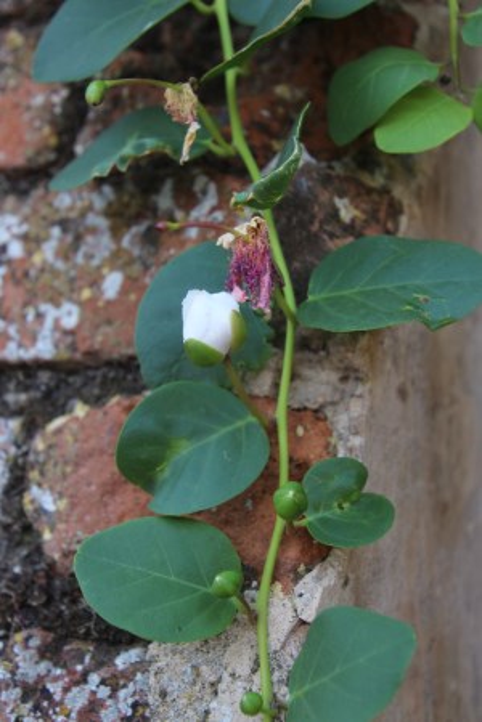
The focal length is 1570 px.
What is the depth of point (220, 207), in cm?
56.6
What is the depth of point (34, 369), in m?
0.569
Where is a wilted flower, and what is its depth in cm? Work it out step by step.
Location: (251, 263)
Opposite edges: (245, 223), (261, 310)
Size in pixels = sqrt((261 - 245)^2 + (310 - 223)^2) = 88 px
True size ≈ 2.7 cm
Depth = focal length * true size / size in pixels = 1570 * 2.7 / 88 = 48.2 cm
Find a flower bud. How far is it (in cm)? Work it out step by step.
Location: (211, 326)
Opposite edges: (211, 294), (211, 365)
Size in pixels = 365 - 294 = 71 px
True size ≈ 2.2 cm
Depth = focal length * true size / size in pixels = 1570 * 2.2 / 71 = 48.6 cm
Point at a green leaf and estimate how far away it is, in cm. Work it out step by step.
Location: (158, 578)
Opposite edges: (74, 563), (233, 602)
Size in pixels = sqrt((233 - 74)^2 + (602 - 563)^2) = 164 px
True size ≈ 5.0 cm
Depth = focal length * true size / size in pixels = 1570 * 5.0 / 164 = 47.9 cm
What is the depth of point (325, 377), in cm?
53.6
